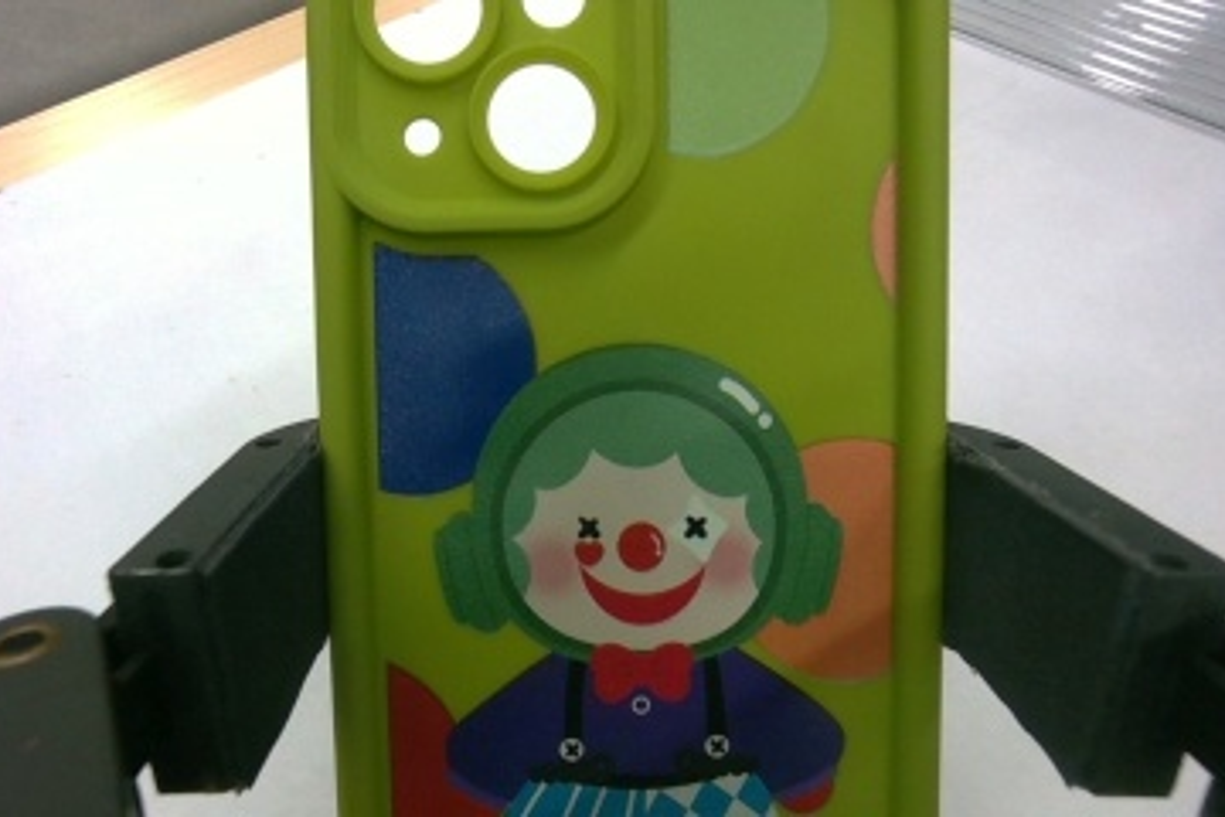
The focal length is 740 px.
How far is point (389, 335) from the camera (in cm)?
8.0
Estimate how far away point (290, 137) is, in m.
0.303
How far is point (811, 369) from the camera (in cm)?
8.0
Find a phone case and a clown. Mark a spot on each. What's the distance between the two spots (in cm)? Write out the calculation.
Phone case: pixel (631, 182), depth ≈ 7.6 cm
Clown: pixel (641, 539), depth ≈ 8.0 cm
Gap in the image plane ≈ 3.8 cm
Depth gap = 8.0 - 7.6 = 0.4 cm
Straight-line distance = sqrt(gap in the image plane^2 + depth gap^2) = sqrt(3.8^2 + 0.4^2) = 3.8 cm
